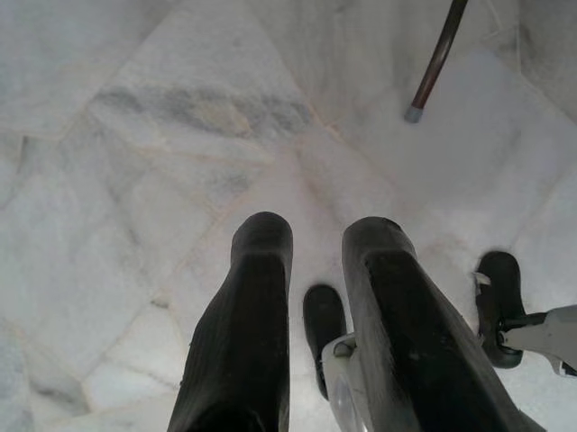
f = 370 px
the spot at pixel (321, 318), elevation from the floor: 36 mm
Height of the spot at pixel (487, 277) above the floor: 16 mm
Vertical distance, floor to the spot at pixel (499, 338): 55 mm
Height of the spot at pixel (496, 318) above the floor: 47 mm
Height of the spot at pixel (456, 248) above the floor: 0 mm
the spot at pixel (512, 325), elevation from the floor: 81 mm
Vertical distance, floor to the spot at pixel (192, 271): 0 mm
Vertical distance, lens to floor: 625 mm
